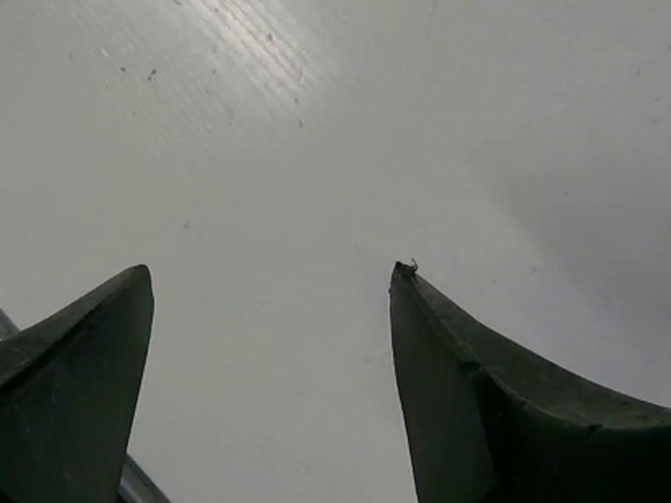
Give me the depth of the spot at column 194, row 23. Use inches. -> Its depth is about 10.9 in.
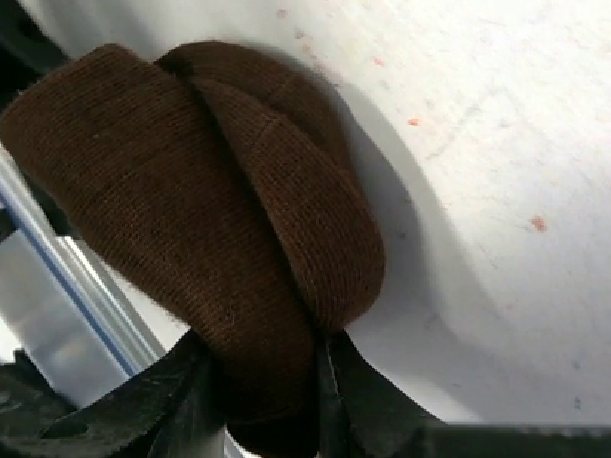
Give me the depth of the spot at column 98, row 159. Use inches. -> Its depth is about 4.3 in.
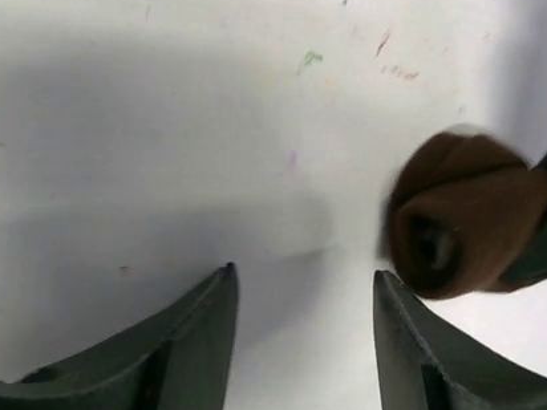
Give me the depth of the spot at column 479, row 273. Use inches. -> Its depth is about 6.6 in.
